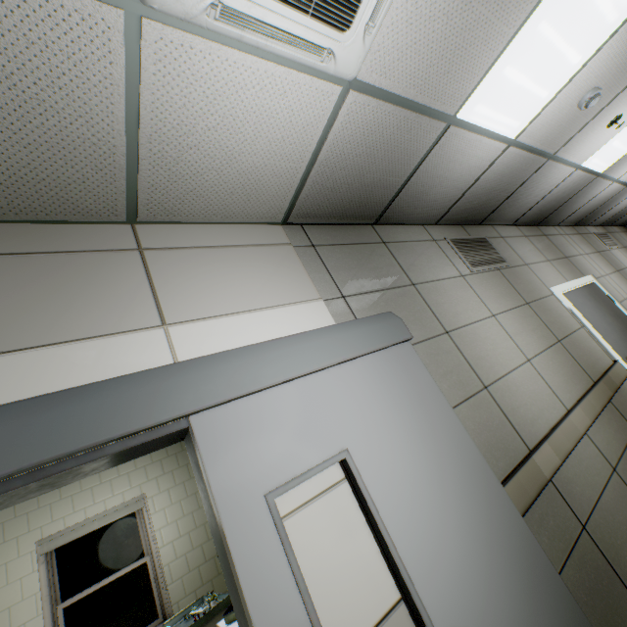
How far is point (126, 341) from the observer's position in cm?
142

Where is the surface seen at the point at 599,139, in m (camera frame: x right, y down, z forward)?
(3.25, -1.98, 3.56)

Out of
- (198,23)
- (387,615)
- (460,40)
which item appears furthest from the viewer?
(460,40)

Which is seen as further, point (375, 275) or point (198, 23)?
point (375, 275)

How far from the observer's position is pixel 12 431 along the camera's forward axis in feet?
3.25

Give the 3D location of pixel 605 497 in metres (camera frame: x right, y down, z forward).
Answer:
(2.09, 1.31, 2.24)

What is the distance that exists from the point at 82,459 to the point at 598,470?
129 inches

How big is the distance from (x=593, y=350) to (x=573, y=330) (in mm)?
281

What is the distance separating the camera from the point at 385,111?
1.90 m

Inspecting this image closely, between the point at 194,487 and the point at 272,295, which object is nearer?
the point at 272,295

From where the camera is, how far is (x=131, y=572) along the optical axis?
4.63 metres

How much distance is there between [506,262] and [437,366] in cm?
243

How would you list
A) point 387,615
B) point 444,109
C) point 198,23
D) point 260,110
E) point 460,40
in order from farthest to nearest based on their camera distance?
point 444,109 > point 460,40 > point 260,110 > point 387,615 > point 198,23

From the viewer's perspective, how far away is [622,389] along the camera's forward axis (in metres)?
3.30

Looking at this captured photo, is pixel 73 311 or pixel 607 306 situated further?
pixel 607 306

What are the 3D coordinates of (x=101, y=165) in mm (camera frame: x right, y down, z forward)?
(-975, -682, 1440)

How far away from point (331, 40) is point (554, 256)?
5.06 meters

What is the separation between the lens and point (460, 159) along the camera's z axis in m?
2.68

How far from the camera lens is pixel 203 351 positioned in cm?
155

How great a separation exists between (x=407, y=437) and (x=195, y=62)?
1.99 metres

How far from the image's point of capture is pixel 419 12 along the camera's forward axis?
59.1 inches

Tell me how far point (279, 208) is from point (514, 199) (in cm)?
333

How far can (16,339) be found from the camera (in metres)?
1.25
